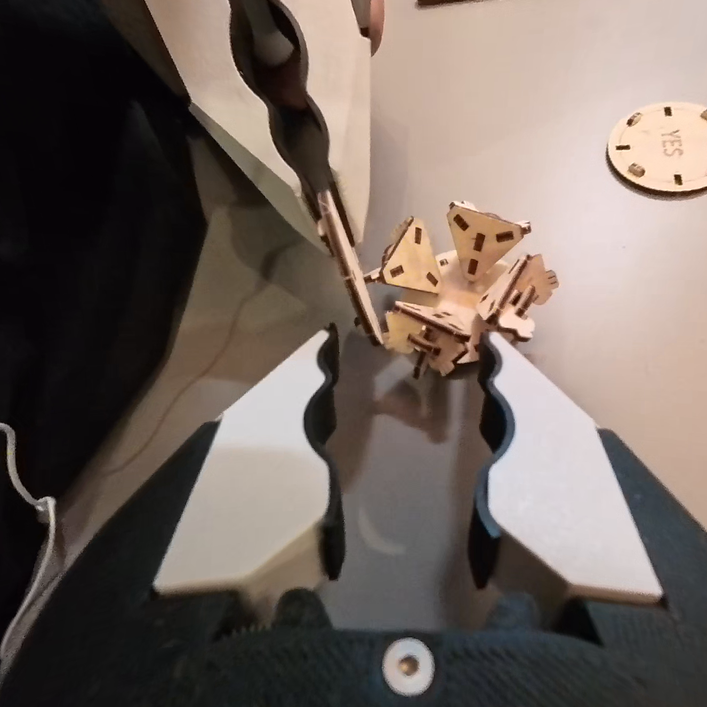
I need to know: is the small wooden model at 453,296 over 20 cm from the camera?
Nope
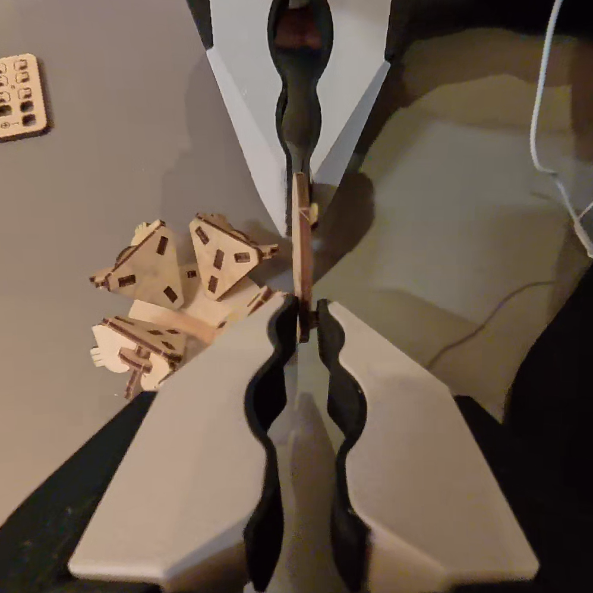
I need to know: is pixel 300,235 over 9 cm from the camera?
Yep
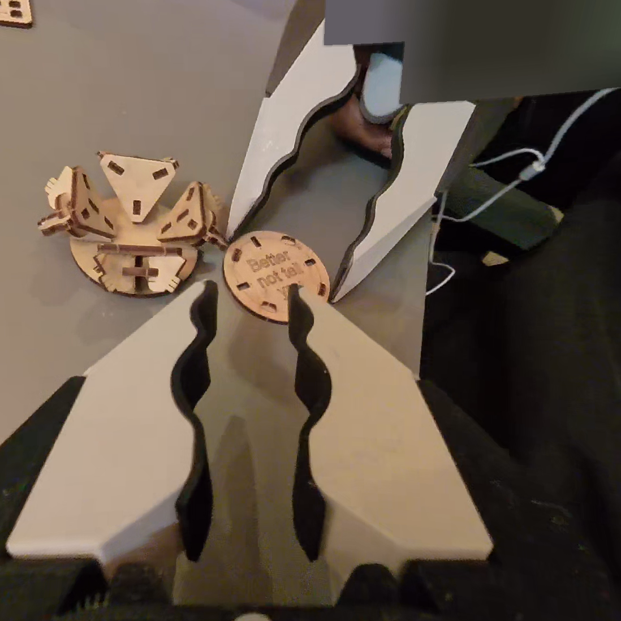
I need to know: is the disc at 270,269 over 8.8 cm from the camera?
Yep
